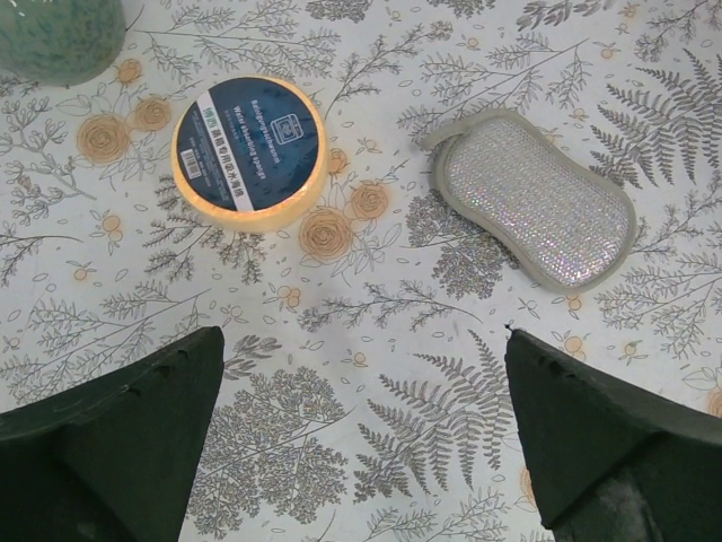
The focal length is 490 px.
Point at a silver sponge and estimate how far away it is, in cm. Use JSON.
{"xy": [556, 211], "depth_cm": 34.8}
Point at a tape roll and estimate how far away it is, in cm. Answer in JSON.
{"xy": [247, 153], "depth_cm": 32.4}
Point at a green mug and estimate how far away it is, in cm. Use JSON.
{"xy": [51, 40], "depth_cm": 30.9}
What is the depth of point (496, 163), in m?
0.350
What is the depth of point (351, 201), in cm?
36.2
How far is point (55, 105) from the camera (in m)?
0.364
